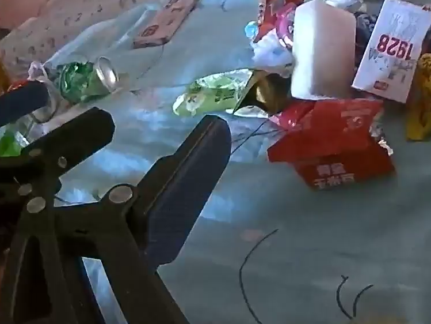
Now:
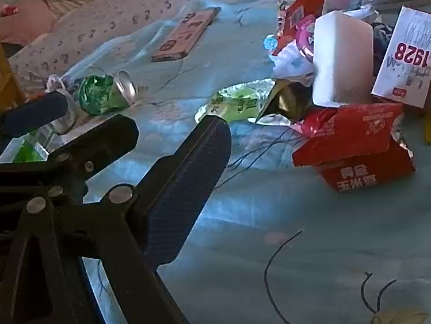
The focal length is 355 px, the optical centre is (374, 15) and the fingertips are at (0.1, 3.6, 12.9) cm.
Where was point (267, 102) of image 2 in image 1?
[245, 93]
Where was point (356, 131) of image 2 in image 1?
[334, 127]
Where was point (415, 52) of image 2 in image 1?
[398, 44]
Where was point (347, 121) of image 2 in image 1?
[326, 115]
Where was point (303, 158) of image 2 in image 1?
[279, 154]
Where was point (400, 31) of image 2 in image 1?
[383, 21]
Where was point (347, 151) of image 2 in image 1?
[324, 148]
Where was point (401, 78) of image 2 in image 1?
[384, 71]
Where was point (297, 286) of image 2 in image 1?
[271, 287]
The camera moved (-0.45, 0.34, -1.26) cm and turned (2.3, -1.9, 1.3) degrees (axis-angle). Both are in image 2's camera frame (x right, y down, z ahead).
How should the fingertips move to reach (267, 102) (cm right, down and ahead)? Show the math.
In image 1: (245, 93)
Lens distortion: too large to triangulate
Depth ≈ 27.5 cm
Right of the camera ≈ -8.8 cm
Down from the camera ≈ 7.1 cm
Offset = (right, down, depth) - fingertips = (-8.8, 7.1, 27.5) - (0.1, 3.6, 12.9) = (-8.9, 3.5, 14.6) cm
Between the fingers? no
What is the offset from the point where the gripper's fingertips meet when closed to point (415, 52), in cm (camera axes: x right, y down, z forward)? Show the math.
In image 1: (398, 44)
Lens distortion: small
Corrected for the turn = (398, 44) rotated by (-2.3, 1.9, -1.3) degrees = (411, 58)
Parallax in y = 58 - 52 = 6 px, too small to triangulate
Depth ≈ 30.2 cm
Right of the camera = (x - centre x) · depth / focal length = (415 - 374) · 30.2 / 355 = 3.5 cm
Down from the camera = (y - centre y) · depth / focal length = (52 - 15) · 30.2 / 355 = 3.1 cm
Offset = (right, down, depth) - fingertips = (3.5, 3.1, 30.2) - (0.1, 3.6, 12.9) = (3.4, -0.5, 17.3) cm
Between the fingers? no
